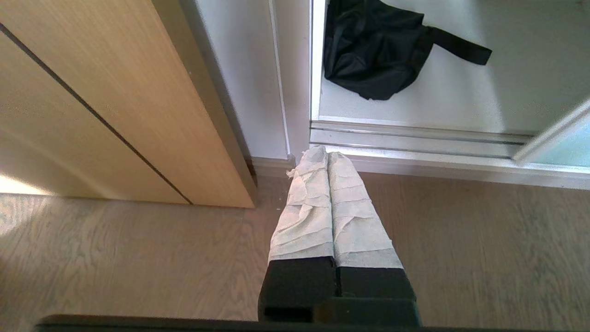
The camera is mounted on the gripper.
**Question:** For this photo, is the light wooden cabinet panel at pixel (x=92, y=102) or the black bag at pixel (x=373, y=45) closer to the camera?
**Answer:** The light wooden cabinet panel.

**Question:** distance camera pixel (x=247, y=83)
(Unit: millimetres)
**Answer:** ~491 millimetres.

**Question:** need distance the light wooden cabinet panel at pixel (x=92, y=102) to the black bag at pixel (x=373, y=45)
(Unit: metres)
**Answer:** ~0.633 metres.

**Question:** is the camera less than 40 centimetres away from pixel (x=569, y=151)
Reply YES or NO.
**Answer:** NO.

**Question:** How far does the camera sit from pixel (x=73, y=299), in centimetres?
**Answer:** ~66.7 centimetres.

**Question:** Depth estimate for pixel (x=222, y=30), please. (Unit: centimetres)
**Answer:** ~39.7 centimetres.

